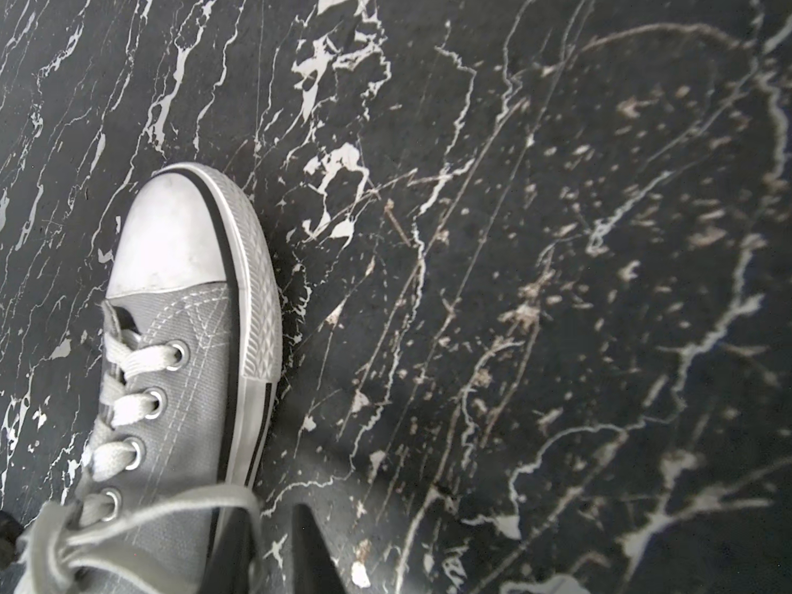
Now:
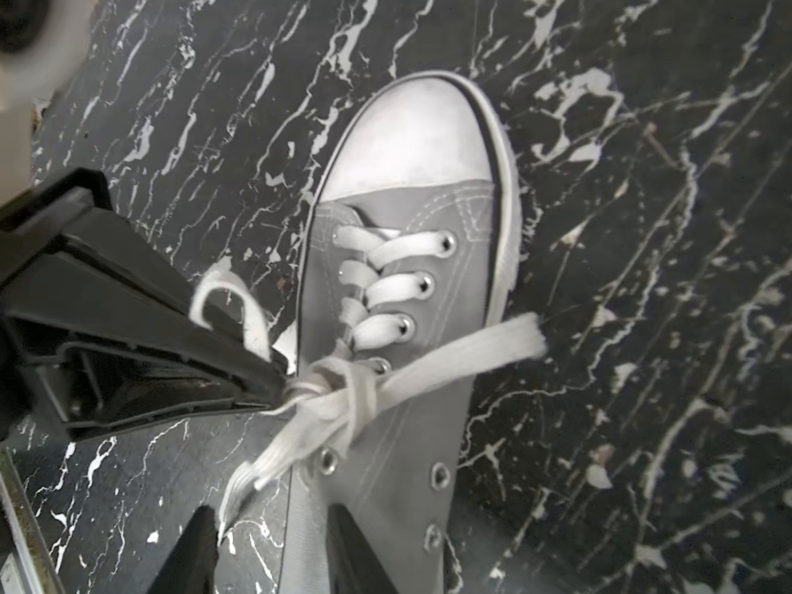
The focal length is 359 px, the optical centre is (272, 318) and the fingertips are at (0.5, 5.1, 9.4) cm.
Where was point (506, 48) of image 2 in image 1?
[281, 121]
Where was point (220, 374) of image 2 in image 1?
out of view
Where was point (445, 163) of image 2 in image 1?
[177, 267]
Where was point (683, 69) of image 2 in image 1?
[412, 145]
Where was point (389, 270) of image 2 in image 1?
[128, 386]
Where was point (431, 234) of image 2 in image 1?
[159, 348]
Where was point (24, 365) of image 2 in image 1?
out of view
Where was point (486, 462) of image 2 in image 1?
[273, 562]
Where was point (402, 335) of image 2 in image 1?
[132, 461]
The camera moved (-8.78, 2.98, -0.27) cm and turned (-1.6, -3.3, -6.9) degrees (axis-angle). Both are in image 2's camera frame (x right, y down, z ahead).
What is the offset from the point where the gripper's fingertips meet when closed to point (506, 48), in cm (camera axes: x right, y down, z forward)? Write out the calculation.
Same point in image 1: (281, 121)
Lens distortion: small
Without the rotation = (281, 121) rotated by (1.6, 3.3, 6.9) degrees = (327, 111)
Disparity in x = 327 - 506 = -179 px
Pixels from centre = 327 - 272 = 55 px
Depth = (focal length × move right - pixels from centre × move ahead) / disparity = (359 × (-8.78) - 55 × (-0.27)) / (-179) = (-3152.02 - (-14.85)) / (-179) = -3137.17 / (-179) = 17.5 cm
Right of the camera ≈ 11.5 cm
Down from the camera ≈ -12.3 cm
Offset = (right, down, depth) - fingertips = (11.5, -12.3, 17.5) - (0.5, 5.1, 9.4) = (11.0, -17.4, 8.1) cm
Between the fingers? no
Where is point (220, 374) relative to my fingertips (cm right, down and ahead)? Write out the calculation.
Same point in image 1: out of view, so can't triangulate
Depth ≈ 11.0 cm
Right of the camera = (x - centre x) × depth / focal length = (220 - 272) × 11.0 / 359 = -1.6 cm
Down from the camera = (y - centre y) × depth / focal length = (374 - 318) × 11.0 / 359 = 1.7 cm
Offset = (right, down, depth) - fingertips = (-1.6, 1.7, 11.0) - (0.5, 5.1, 9.4) = (-2.1, -3.4, 1.6) cm
Between the fingers? no
